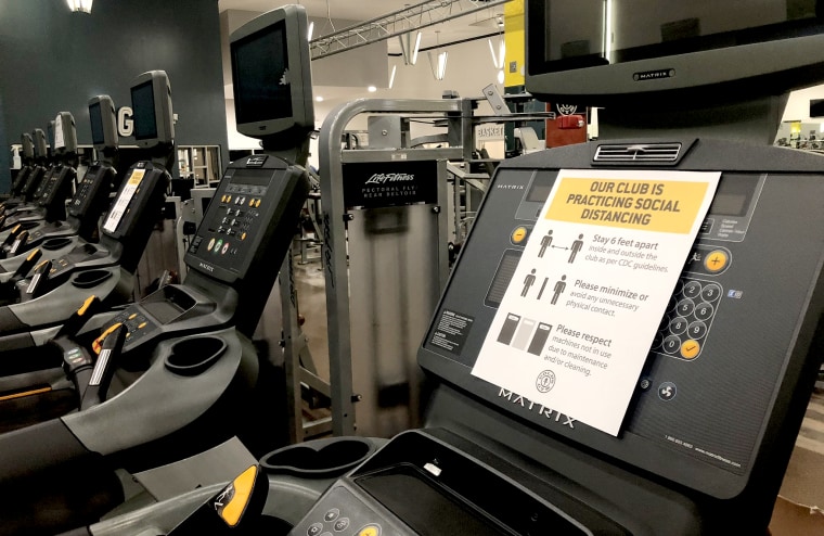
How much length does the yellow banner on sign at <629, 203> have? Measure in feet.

0.6 ft

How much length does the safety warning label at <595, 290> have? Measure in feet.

1.0 ft

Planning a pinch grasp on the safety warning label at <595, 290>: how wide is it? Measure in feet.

0.6 ft

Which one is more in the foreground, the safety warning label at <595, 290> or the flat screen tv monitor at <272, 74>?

the safety warning label

